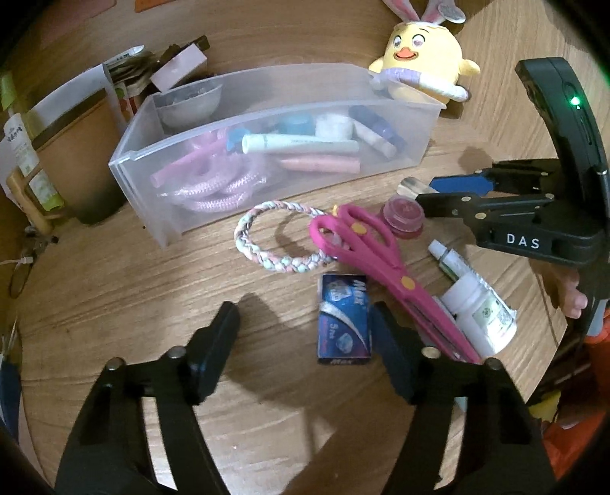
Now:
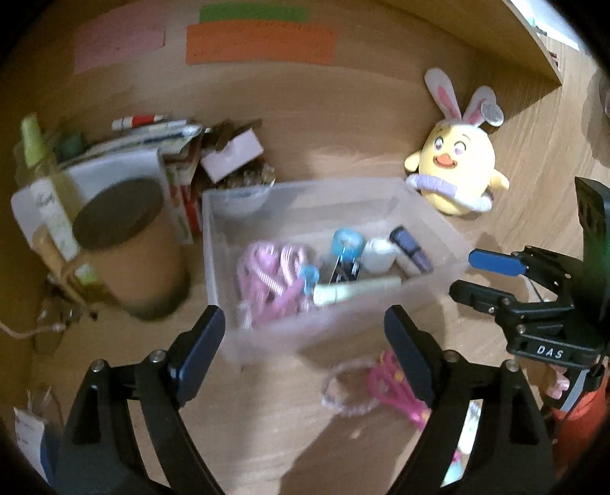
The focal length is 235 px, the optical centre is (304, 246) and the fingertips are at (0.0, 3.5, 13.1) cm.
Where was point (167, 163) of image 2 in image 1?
[116, 78]
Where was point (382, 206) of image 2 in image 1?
[340, 94]
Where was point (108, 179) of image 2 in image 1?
[64, 105]
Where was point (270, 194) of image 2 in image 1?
[222, 95]
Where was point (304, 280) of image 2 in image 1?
[232, 137]
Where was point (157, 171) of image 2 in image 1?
[104, 81]
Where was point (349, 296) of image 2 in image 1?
[285, 145]
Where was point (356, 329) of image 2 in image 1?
[304, 188]
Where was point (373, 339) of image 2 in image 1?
[325, 197]
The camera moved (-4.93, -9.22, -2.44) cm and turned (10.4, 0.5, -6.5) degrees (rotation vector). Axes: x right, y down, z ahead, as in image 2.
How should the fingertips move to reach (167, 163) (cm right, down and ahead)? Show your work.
Match in image 1: (116, 78)
Lens distortion: too large to triangulate
Estimated depth: about 19.4 cm
Right of the camera: about -13.6 cm
Down from the camera: about -8.3 cm
Offset = (right, down, depth) - fingertips = (-13.6, -8.3, 19.4) - (0.0, 3.5, 13.1) = (-13.6, -11.8, 6.3) cm
Between the fingers? no
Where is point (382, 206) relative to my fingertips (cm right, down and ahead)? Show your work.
Match in image 1: (340, 94)
Lens distortion: too large to triangulate
Estimated depth: about 32.6 cm
Right of the camera: about 11.4 cm
Down from the camera: about -5.9 cm
Offset = (right, down, depth) - fingertips = (11.4, -5.9, 32.6) - (0.0, 3.5, 13.1) = (11.4, -9.4, 19.5) cm
Between the fingers? no
